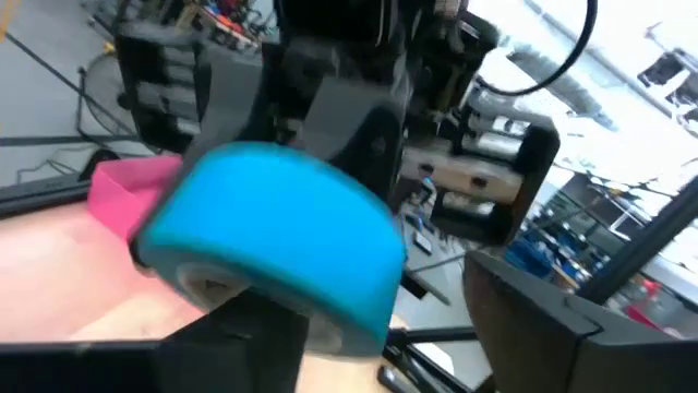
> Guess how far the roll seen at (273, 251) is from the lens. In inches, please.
2.7 in, roughly.
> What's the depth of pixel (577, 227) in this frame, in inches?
Around 174.9 in.
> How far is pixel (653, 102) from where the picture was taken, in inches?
It's roughly 133.4 in from the lens.
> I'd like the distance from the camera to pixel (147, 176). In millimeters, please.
It's 577 mm away.
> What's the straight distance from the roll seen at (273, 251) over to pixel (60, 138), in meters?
Roughly 2.528 m in a straight line.
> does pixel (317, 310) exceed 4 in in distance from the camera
nope
